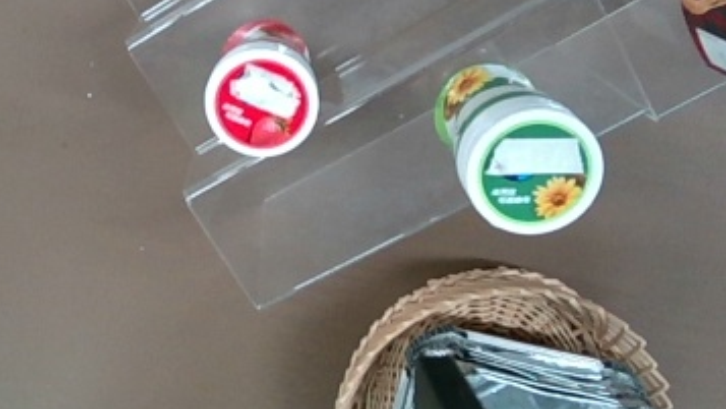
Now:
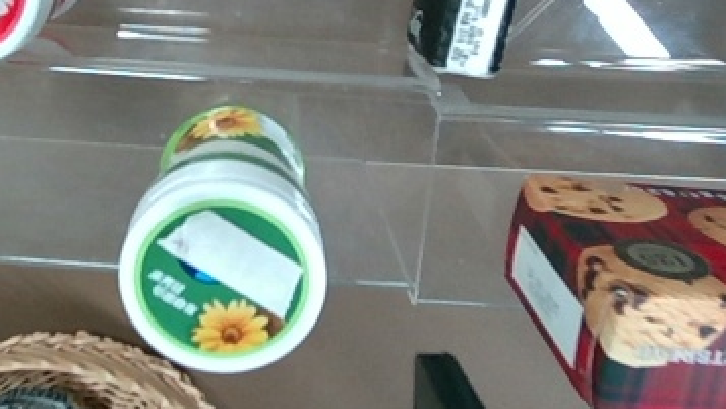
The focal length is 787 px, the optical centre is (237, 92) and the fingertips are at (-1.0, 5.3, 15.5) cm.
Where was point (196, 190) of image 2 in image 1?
[488, 134]
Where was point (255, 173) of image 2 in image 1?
[510, 104]
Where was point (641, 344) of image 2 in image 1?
out of view
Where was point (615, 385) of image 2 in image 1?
out of view
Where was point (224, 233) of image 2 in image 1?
[520, 146]
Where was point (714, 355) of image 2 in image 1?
out of view
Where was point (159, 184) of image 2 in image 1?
[462, 143]
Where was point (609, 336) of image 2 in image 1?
out of view
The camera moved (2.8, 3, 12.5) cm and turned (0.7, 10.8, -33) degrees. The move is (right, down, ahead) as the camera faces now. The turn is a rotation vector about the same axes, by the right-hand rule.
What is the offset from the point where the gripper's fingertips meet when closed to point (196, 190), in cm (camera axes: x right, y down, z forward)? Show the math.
Same point in image 1: (488, 134)
Lens distortion: small
Without the rotation = (488, 134) rotated by (-0.7, -10.8, 33) degrees = (277, 226)
Shift in x = 277 − 196 = 81 px
Pixels from centre = 277 − 237 = 40 px
Depth = (focal length × move right − pixels from centre × move ahead) ÷ shift = (787 × 2.8 − 40 × 12.5) ÷ 81 = (2203.6 − 500) ÷ 81 = 1703.6 ÷ 81 = 21.0 cm
Right of the camera = (x − centre x) × depth ÷ focal length = (196 − 237) × 21.0 ÷ 787 = -1.1 cm
Down from the camera = (y − centre y) × depth ÷ focal length = (190 − 92) × 21.0 ÷ 787 = 2.6 cm
From the fingertips = (right, down, depth) − fingertips = (-1.1, 2.6, 21.0) − (-1.0, 5.3, 15.5) = (-0.1, -2.7, 5.5) cm
If I closed now, would that point be between the fingertips? no
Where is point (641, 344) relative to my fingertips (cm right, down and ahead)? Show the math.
Same point in image 1: out of view, so can't triangulate
Estimated depth ≈ 20.5 cm
Right of the camera ≈ 10.7 cm
Down from the camera ≈ 6.6 cm
From the fingertips = (right, down, depth) − fingertips = (10.7, 6.6, 20.5) − (-1.0, 5.3, 15.5) = (11.7, 1.3, 5.0) cm
If I closed now, would that point be between the fingertips? no
